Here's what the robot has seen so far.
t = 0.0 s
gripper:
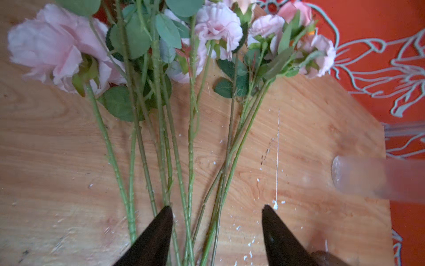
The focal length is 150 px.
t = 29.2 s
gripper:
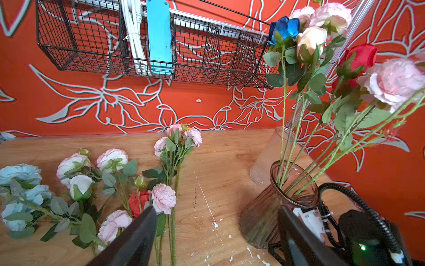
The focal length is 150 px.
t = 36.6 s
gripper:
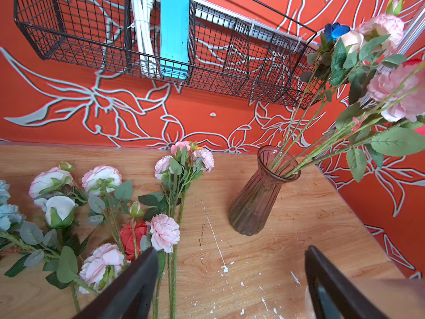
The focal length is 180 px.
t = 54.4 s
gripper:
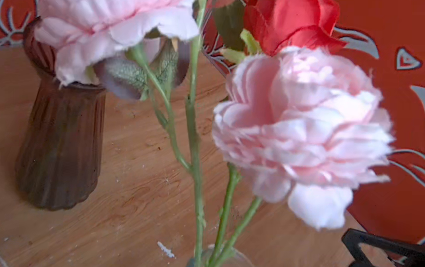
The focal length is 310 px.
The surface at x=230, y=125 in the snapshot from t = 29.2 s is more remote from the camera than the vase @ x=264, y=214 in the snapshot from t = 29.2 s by 40.9 centimeters.
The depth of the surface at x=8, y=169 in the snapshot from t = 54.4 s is 38.2 centimeters.
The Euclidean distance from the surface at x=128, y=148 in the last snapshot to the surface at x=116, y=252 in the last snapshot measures 16.0 centimeters.
